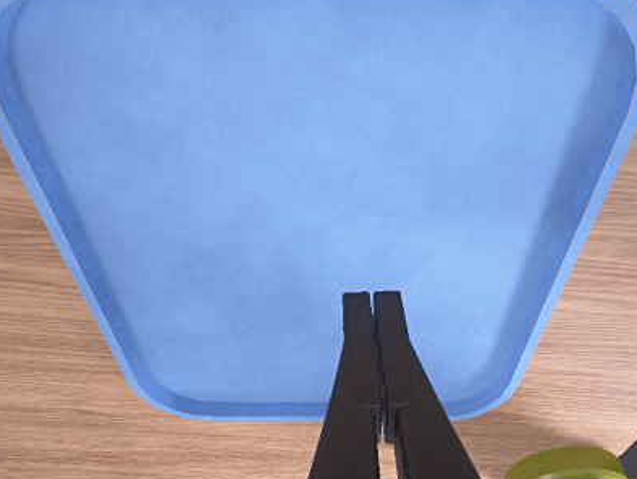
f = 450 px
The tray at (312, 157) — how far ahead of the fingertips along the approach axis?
6.8 cm in the pointing direction.
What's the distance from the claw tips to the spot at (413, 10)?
Around 9.8 cm, I'd say.
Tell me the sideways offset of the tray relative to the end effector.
1.8 cm left, roughly.
